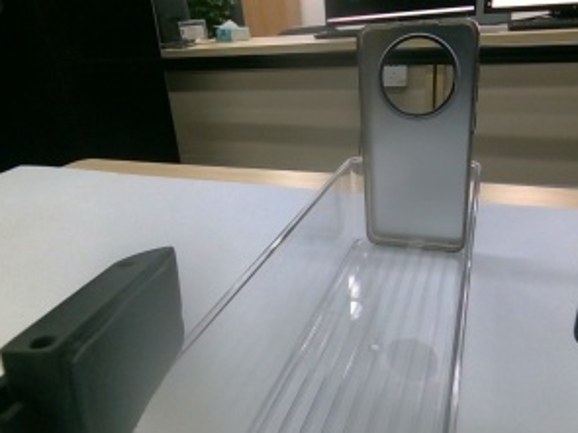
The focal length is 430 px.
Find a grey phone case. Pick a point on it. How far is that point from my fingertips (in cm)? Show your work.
Where the fingertips would meet: at (373, 258), depth ~ 11.2 cm
Grey phone case: at (416, 138), depth ~ 30.5 cm
Forward = object depth - fingertip depth = 30.5 - 11.2 = 19.3 cm
Right of the fingertips ~ 4.6 cm
Down from the fingertips ~ -7.5 cm
Distance = sqrt(forward**2 + right**2 + down**2) = sqrt(19.3**2 + 4.6**2 + (-7.5)**2) = 21.2 cm
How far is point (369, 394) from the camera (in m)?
0.220
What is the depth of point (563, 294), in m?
0.282
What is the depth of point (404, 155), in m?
0.314
